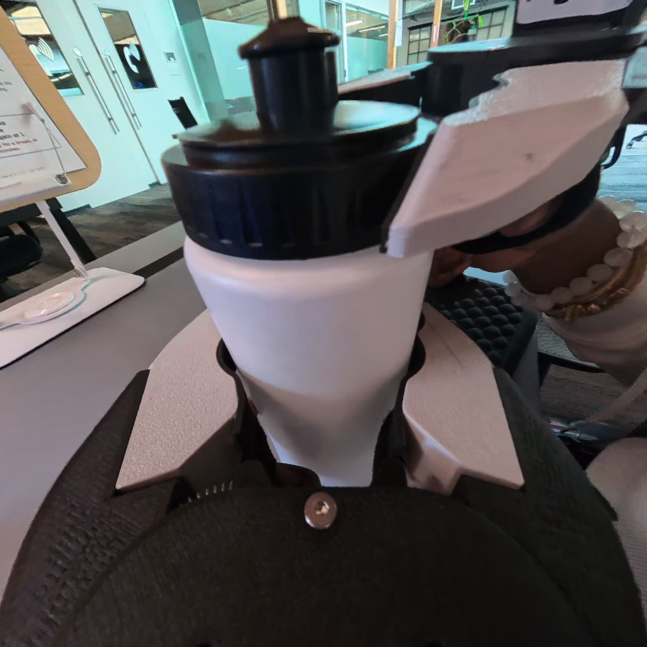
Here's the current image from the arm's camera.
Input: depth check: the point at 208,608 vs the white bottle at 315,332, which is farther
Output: the white bottle at 315,332
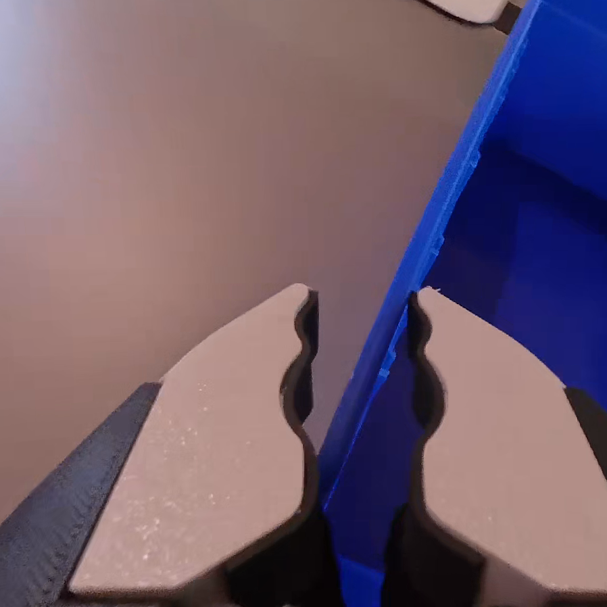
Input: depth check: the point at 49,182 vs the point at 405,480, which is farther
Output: the point at 49,182
